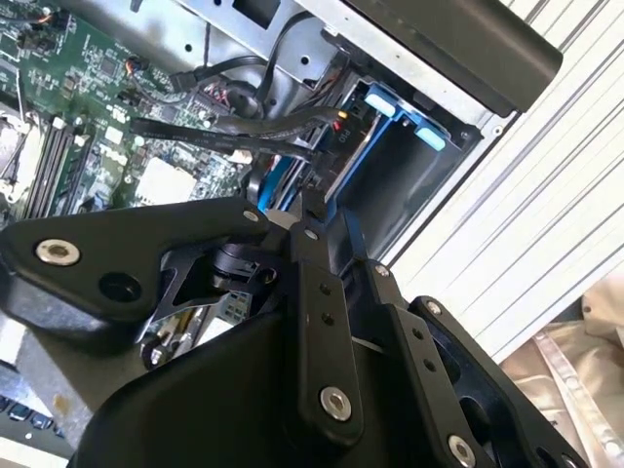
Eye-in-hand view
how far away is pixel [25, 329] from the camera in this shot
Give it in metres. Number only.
0.064
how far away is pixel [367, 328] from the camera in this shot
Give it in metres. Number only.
0.103
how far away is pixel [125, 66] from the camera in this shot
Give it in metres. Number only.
0.317
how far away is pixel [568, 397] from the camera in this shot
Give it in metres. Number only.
0.564
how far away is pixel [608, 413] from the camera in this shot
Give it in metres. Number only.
0.545
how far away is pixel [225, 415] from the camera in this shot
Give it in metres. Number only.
0.061
